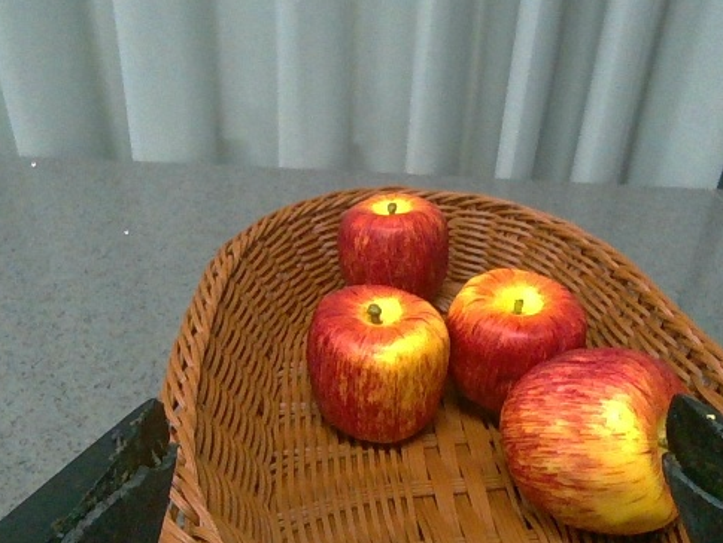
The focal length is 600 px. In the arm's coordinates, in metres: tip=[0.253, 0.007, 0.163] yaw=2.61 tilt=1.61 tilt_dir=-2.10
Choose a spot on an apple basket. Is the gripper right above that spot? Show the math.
Apple basket: pixel (227, 360)
Spot straight below the gripper: below the image
Error right in the image ≈ -0.066 m
Error up in the image ≈ 0.156 m
Image right, in the arm's axes = (cos(yaw), sin(yaw)) = (cos(2.61), sin(2.61)) = (-0.862, 0.507)
Image up, in the arm's axes = (-sin(yaw), cos(yaw)) = (-0.507, -0.862)
Move = error right × image right + error up × image up = -0.066 × (-0.862, 0.507) + 0.156 × (-0.507, -0.862) = (-0.022, -0.168) m
New position = tip + move = (0.253, 0.007) + (-0.022, -0.168) = (0.231, -0.161) m
Length of the move = √((-0.022)² + (-0.168)²) = 0.169 m
Lined up (within 0.02 m)? 0.169 ≥ 0.02, so no
